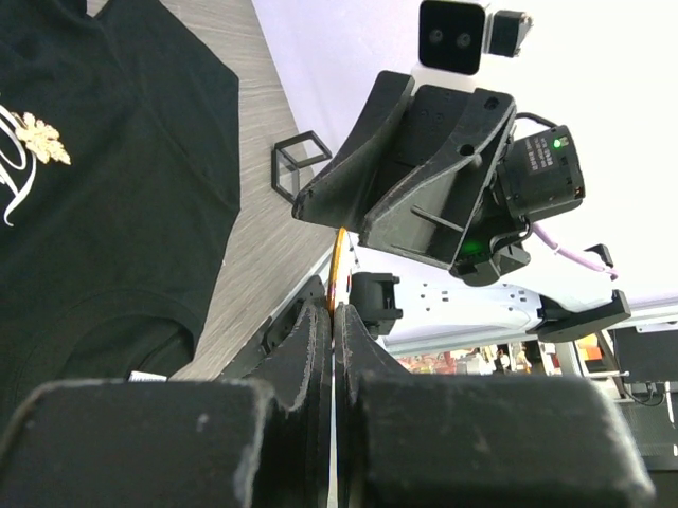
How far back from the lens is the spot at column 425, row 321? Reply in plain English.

The range from the camera to the spot at column 425, row 321 is 0.541 m.

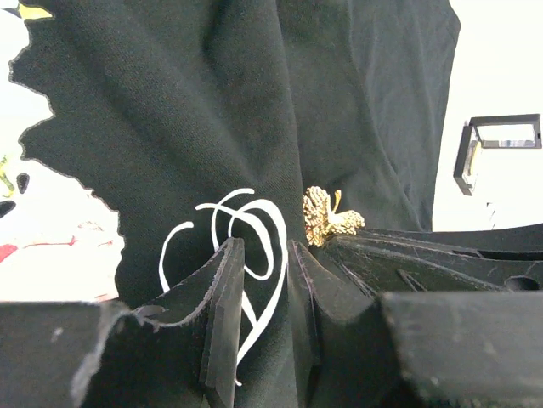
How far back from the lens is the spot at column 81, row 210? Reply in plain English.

The range from the camera to the spot at column 81, row 210 is 0.101 m.

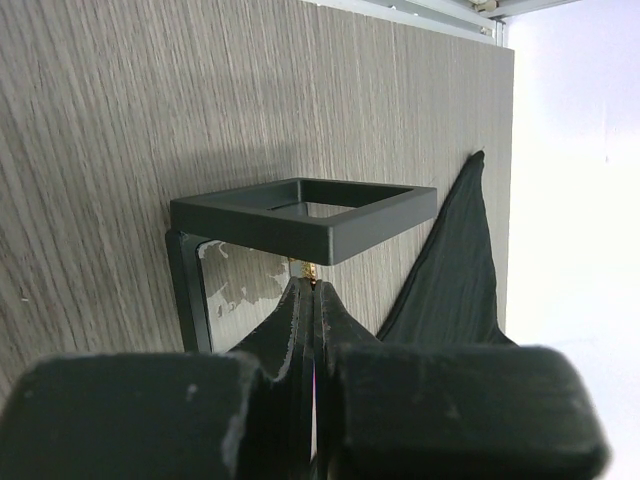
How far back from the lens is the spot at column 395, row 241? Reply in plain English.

The range from the camera to the spot at column 395, row 241 is 0.282 m.

